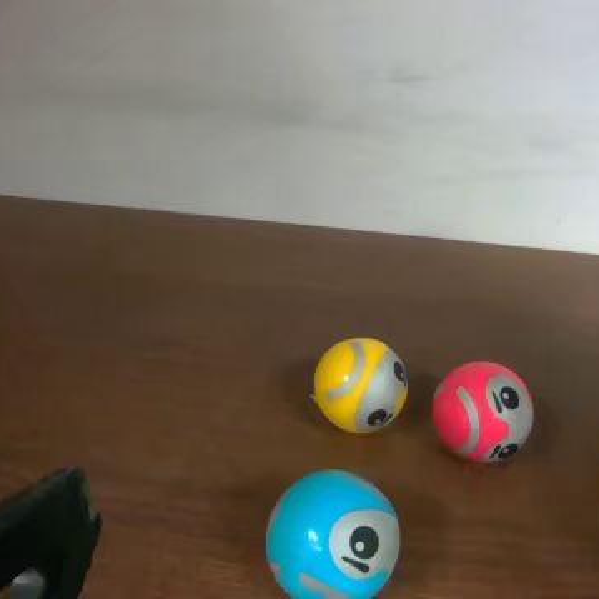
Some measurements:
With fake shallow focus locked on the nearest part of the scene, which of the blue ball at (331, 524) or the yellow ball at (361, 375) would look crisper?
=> The blue ball
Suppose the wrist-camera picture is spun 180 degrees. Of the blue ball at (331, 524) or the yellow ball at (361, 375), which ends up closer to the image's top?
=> The blue ball
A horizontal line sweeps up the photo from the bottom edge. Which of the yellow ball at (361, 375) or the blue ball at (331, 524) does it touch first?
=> The blue ball
